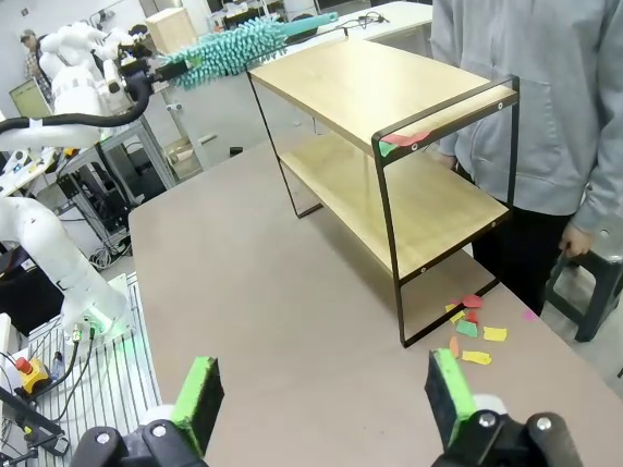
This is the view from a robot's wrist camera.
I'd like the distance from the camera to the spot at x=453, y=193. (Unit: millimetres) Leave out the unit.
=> 564
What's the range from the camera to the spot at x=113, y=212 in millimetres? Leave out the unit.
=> 2357
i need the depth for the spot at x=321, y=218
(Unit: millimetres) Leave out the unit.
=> 847
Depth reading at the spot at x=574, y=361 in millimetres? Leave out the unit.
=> 472
